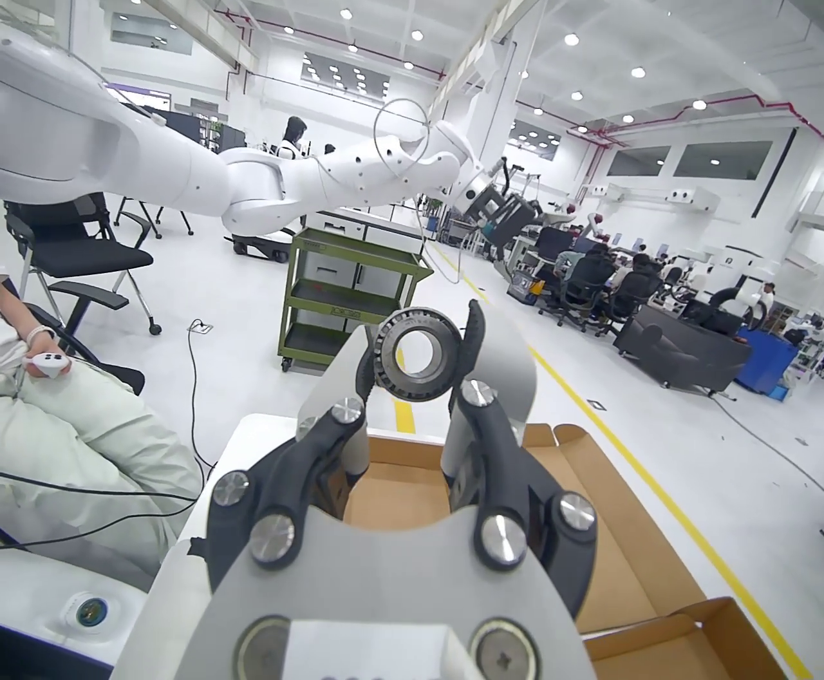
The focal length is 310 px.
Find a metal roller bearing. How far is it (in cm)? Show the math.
Location: (421, 386)
Endpoints: (409, 401), (422, 308)
Span in the image = √((422 - 409)² + (401 - 308)²) = 94 px
Physical span ≈ 3.8 cm
Distance = focal length · physical span / span in the image = 310 · 3.8 / 94 = 12.5 cm
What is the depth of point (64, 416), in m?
0.642
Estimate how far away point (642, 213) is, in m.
5.017
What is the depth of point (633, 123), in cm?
516.6
